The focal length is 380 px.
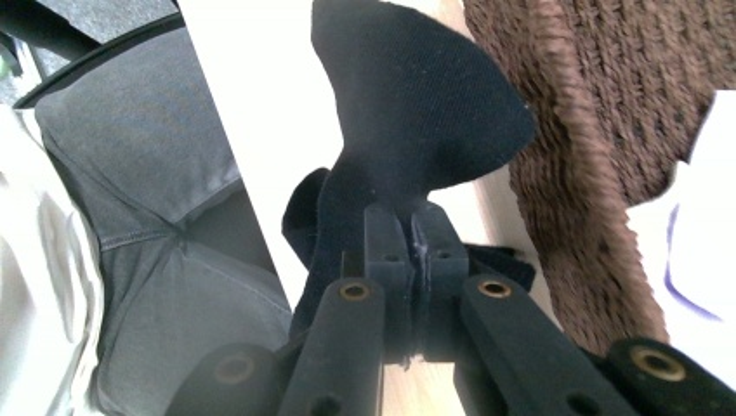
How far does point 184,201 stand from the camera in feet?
1.433

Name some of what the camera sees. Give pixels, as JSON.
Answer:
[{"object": "black cloth", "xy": [408, 122]}]

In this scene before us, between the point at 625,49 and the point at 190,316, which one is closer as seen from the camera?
the point at 625,49

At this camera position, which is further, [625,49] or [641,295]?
[625,49]

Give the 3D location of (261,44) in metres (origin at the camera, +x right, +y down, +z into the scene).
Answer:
(-0.076, -0.116, 0.267)

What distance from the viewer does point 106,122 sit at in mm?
378

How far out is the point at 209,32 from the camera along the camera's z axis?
0.898 ft

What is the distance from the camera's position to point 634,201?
0.724 ft

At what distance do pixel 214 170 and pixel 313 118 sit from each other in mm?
208

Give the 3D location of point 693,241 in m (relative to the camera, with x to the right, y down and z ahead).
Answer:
(0.183, 0.019, 0.211)

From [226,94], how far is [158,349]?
0.915 feet

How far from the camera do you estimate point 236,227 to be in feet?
1.627

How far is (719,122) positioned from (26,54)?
149.9 cm

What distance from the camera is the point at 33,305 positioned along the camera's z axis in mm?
333

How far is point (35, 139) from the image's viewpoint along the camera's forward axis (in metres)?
0.375

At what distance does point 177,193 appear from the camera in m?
0.426

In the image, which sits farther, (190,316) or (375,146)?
(190,316)

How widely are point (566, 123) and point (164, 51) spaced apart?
0.400 metres
